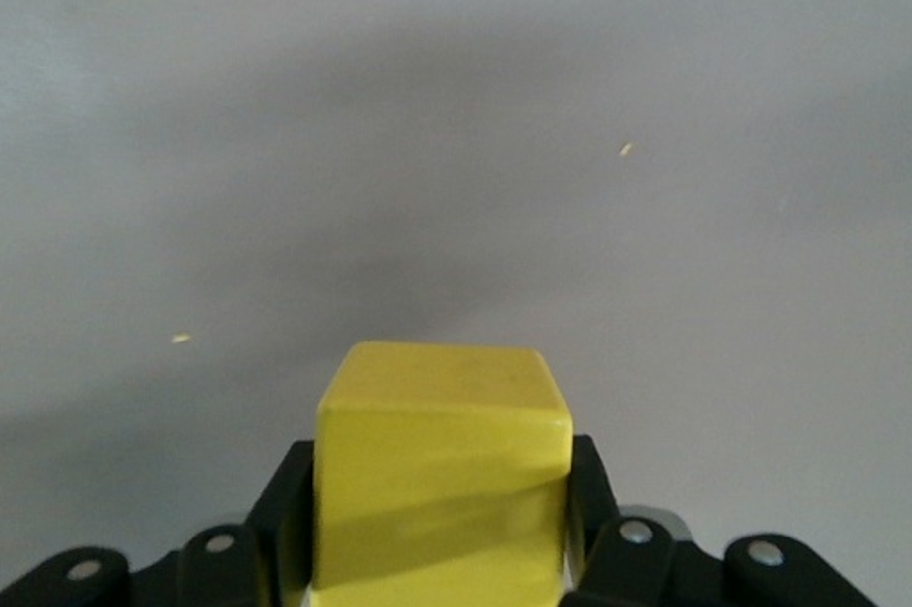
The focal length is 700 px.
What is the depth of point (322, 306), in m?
0.344
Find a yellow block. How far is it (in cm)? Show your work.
Pixel: (442, 455)
Endpoints: (317, 491), (565, 498)
Size in pixels = sqrt((565 - 317)**2 + (498 - 491)**2) = 248 px
True size ~ 4.7 cm
Depth = focal length * true size / size in pixels = 700 * 4.7 / 248 = 13.3 cm
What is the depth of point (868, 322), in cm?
34.1
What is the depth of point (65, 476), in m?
0.382
